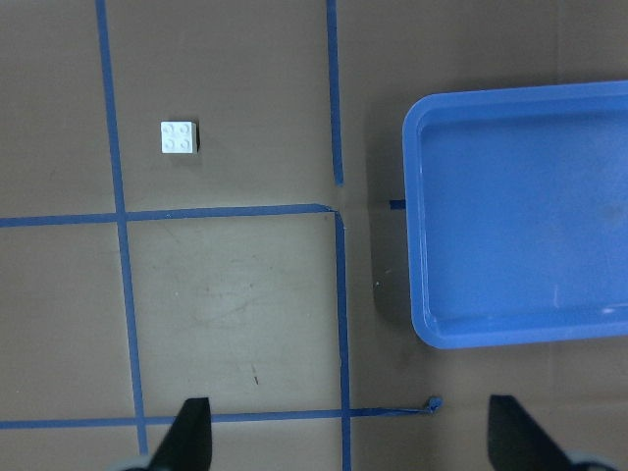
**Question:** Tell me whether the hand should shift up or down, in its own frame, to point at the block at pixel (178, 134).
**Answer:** Up.

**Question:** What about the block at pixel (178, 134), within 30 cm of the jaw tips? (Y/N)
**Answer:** N.

